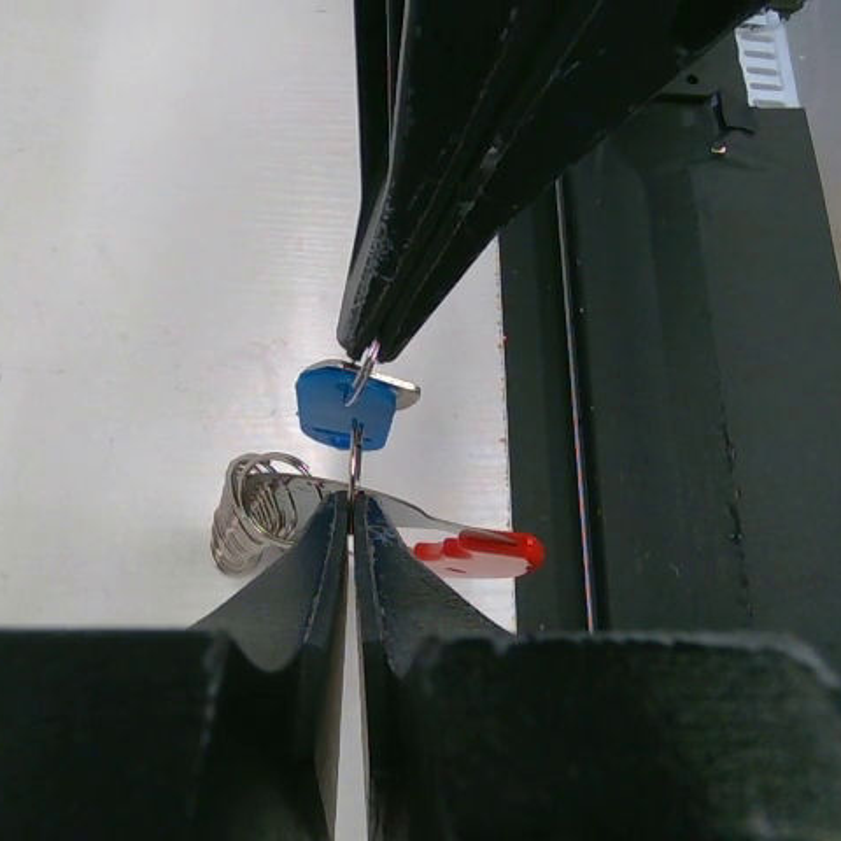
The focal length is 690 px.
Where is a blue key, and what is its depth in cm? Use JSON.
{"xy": [325, 386], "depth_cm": 14.9}
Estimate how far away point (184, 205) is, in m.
0.33
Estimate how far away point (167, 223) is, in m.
0.32
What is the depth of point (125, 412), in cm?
29.7
